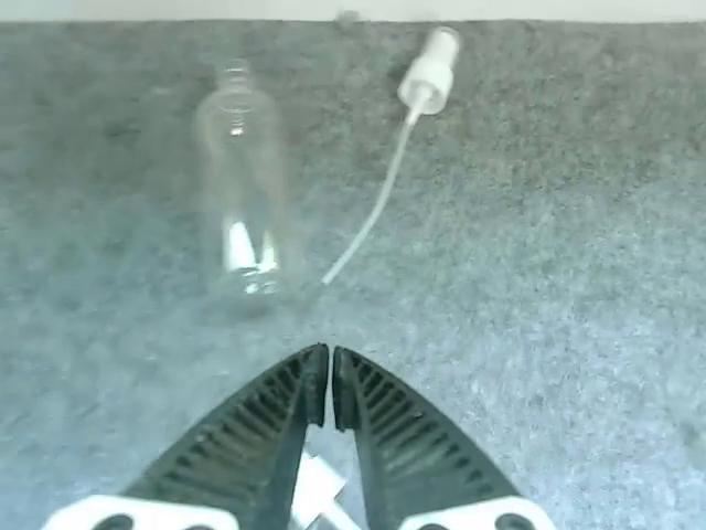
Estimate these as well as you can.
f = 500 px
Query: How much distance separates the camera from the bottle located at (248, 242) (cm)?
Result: The bottle located at (248, 242) sits about 24.1 centimetres away.
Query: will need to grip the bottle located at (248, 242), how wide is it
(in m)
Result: I'd estimate 0.040 metres.
